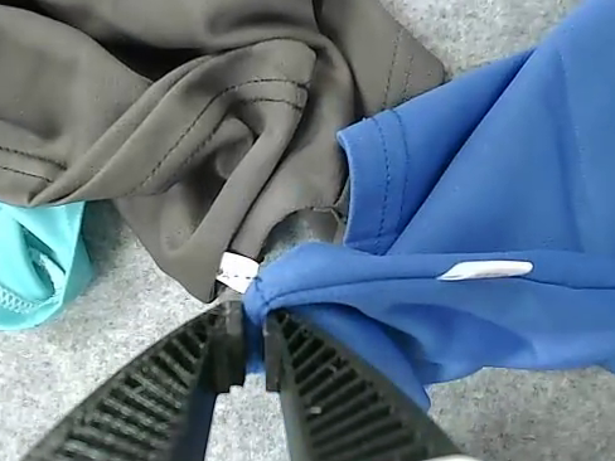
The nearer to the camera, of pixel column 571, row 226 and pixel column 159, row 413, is pixel column 159, row 413.
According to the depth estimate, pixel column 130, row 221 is 0.187m from the camera.
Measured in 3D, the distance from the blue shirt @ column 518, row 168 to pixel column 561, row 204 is 0.019m.
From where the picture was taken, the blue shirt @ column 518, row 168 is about 0.161m away.
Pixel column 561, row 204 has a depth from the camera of 0.168m.
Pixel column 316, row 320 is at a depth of 0.134m.
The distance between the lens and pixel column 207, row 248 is 0.179m.
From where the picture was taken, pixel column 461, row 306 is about 0.146m away.
